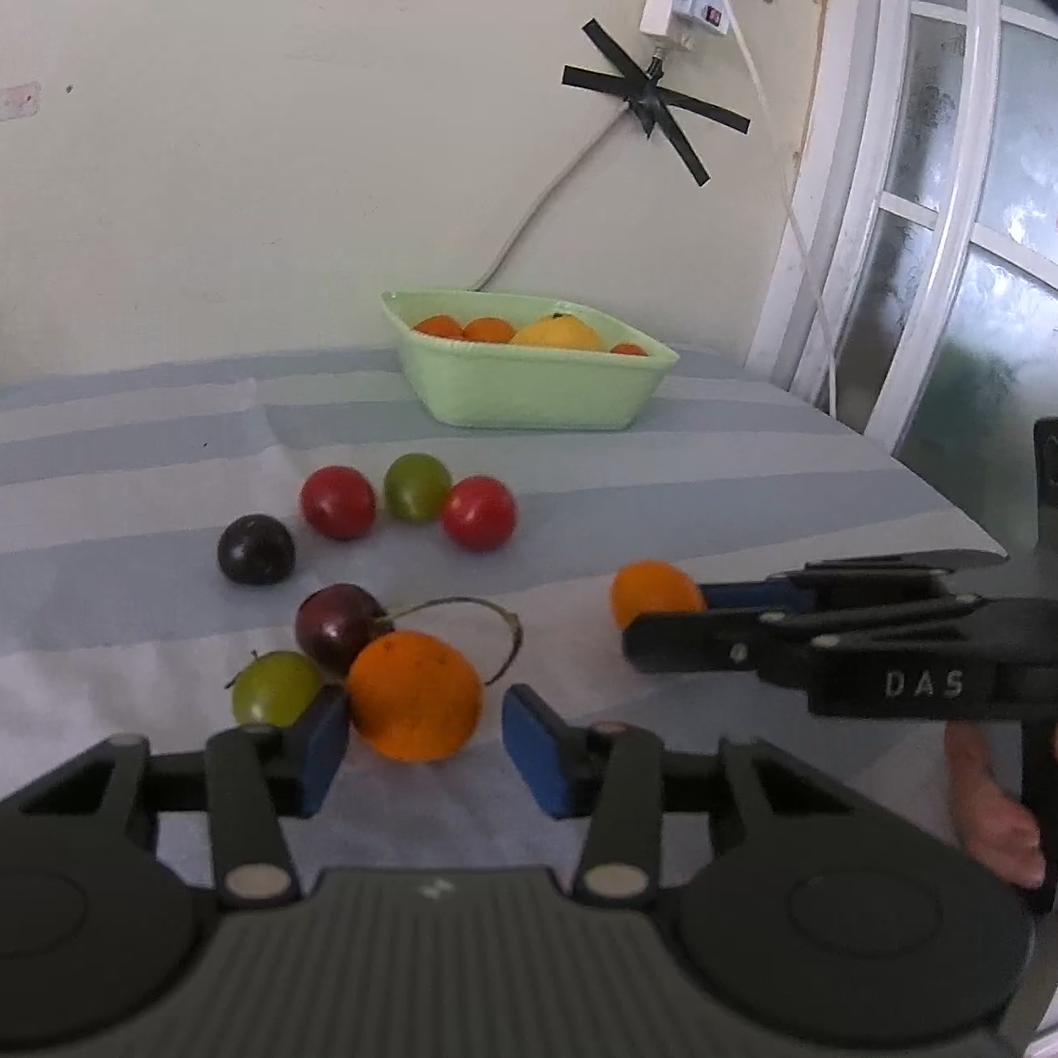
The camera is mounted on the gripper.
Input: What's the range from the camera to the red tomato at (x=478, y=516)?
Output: Approximately 23.0 centimetres.
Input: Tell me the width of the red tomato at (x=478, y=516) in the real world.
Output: Roughly 2.8 centimetres.
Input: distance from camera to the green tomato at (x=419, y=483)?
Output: Maybe 24.3 centimetres.
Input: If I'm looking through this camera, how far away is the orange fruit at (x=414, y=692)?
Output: Roughly 14.0 centimetres from the viewpoint.
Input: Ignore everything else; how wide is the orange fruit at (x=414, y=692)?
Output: That'd be about 3.4 centimetres.
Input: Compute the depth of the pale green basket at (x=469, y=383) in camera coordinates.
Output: Around 31.5 centimetres.
